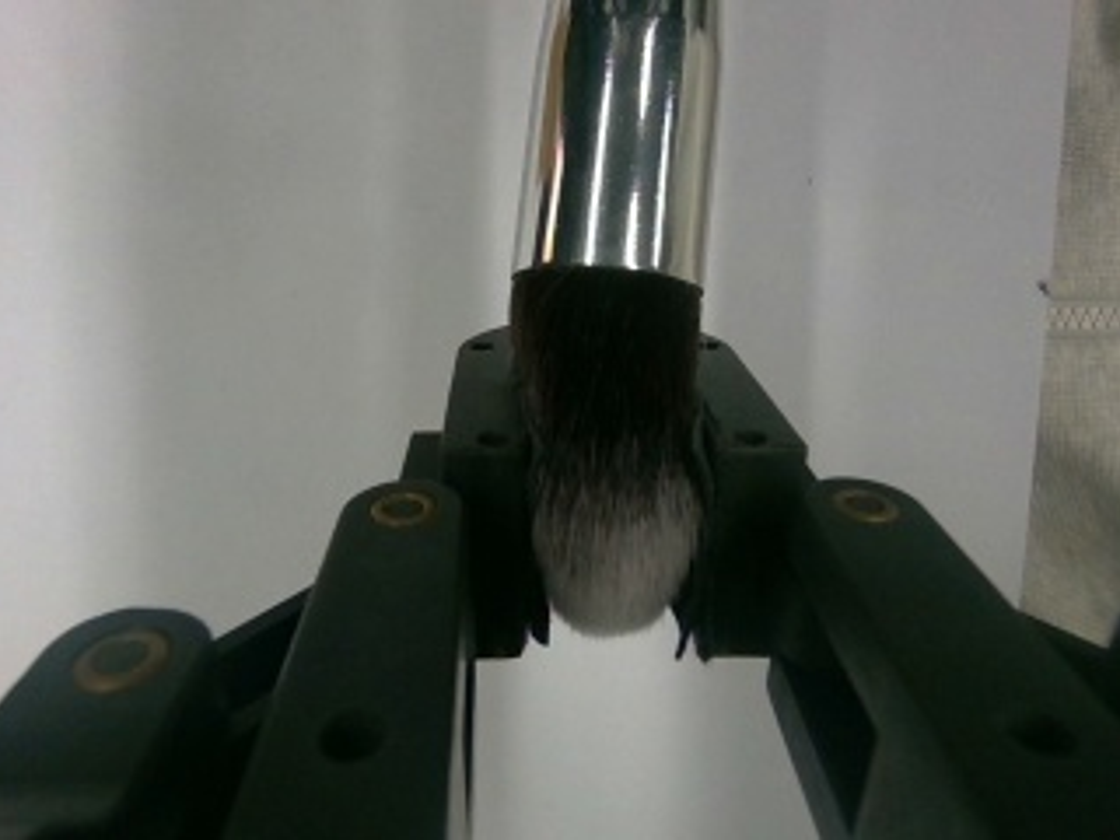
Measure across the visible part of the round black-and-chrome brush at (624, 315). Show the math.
Actual size ≈ 2.1 cm
Edges: (511, 312), (697, 318)
Apparent size = √((697 - 511)² + (318 - 312)²) = 186 px
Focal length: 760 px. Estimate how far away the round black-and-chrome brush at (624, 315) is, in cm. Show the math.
Distance from the camera = focal length × actual size / apparent size = 760 × 2.1 / 186 = 8.6 cm
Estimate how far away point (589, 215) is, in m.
0.08
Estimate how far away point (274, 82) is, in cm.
17.0
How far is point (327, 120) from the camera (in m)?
0.17
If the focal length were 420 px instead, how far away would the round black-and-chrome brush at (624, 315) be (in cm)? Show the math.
Distance from the camera = focal length × actual size / apparent size = 420 × 2.1 / 186 = 4.7 cm
